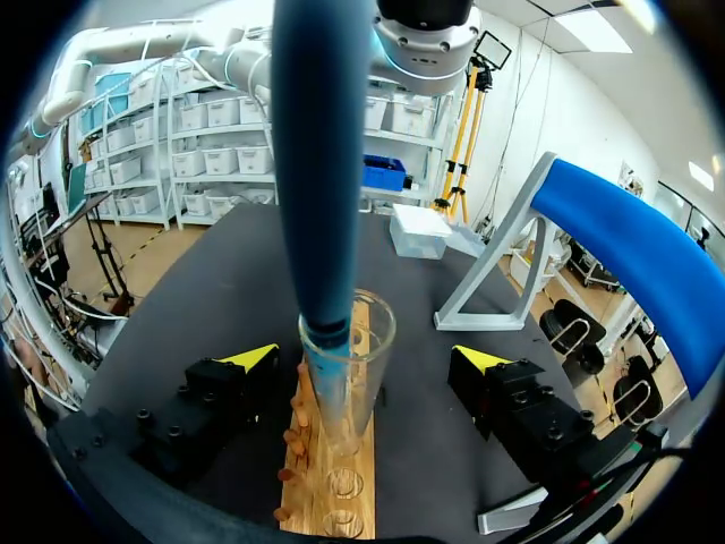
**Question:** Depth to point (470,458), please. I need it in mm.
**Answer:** 168

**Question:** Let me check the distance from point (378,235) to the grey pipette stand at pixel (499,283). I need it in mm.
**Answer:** 290

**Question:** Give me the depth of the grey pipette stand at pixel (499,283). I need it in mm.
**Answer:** 448

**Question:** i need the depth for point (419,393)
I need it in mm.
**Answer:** 238

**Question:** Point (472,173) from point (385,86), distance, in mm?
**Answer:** 1211

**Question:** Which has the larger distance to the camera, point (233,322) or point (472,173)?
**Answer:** point (472,173)

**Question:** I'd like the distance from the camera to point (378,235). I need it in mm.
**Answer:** 547

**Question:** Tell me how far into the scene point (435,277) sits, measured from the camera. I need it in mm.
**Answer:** 435

